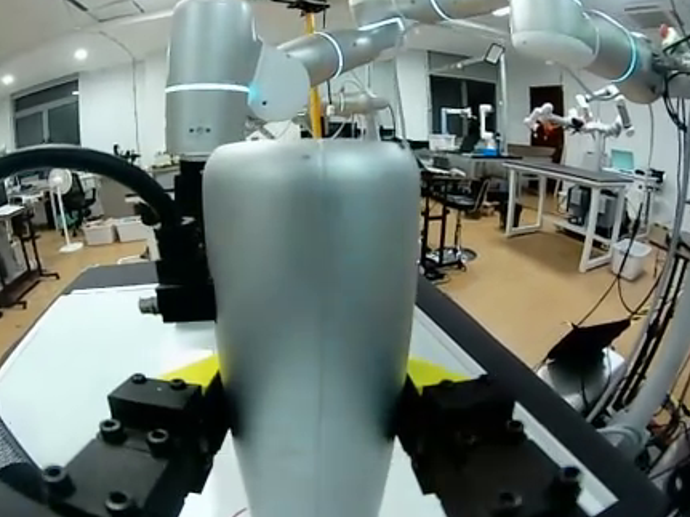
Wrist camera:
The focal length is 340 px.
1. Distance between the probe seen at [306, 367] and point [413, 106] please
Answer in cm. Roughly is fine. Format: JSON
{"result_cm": 579}
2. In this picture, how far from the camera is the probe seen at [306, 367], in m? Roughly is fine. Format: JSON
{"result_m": 0.08}
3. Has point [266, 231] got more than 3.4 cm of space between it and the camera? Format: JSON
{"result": true}
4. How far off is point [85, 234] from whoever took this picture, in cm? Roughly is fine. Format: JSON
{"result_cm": 301}
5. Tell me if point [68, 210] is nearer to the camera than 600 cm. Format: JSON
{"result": true}
